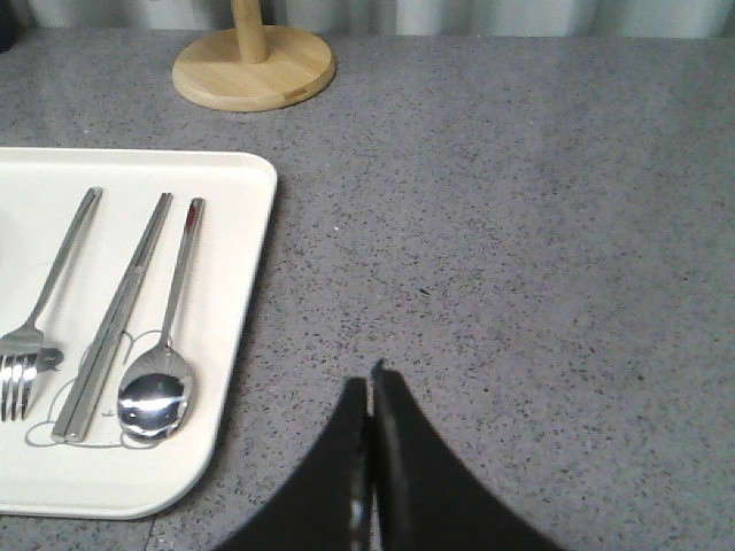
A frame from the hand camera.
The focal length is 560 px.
- What distance separates the spot at pixel (495, 533) from the camera, in cm? A rough figure will do.
- 6cm
- What distance separates the spot at pixel (608, 224) from the camera, in cm? A rough figure will do.
- 39cm
- What distance separates the spot at pixel (171, 82) from the camera, in cm? A rough figure will do.
- 52cm
- What distance separates the spot at pixel (301, 84) from the camera, in cm? A rough figure will do.
- 50cm
- What distance separates the spot at pixel (712, 178) from the camera, in cm? A rough figure will do.
- 42cm
- What distance separates the spot at pixel (656, 88) from the camera, in cm? A rough figure will do.
- 51cm
- What's the camera's distance to the spot at pixel (652, 31), in cm? A rough figure will do.
- 58cm
- What is the Euclidean distance between the spot at pixel (712, 178) and the spot at pixel (652, 31), in cm? A rough figure will do.
- 24cm
